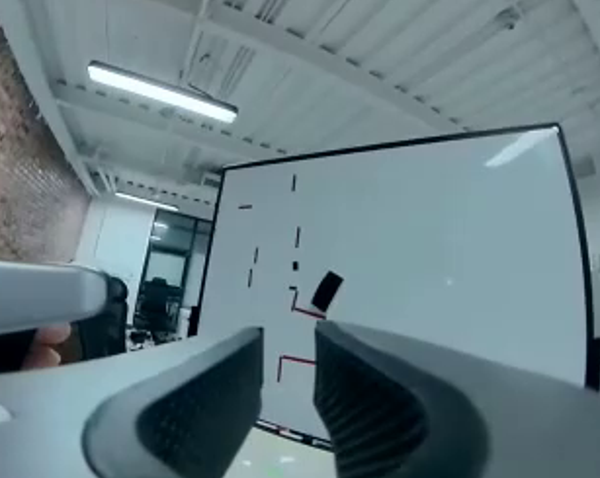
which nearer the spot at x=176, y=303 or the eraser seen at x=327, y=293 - The eraser seen at x=327, y=293
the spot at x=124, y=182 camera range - 3.71 m
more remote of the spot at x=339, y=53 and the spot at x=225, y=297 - The spot at x=339, y=53
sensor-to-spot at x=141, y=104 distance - 2.76 m
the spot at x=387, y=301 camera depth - 0.80 m
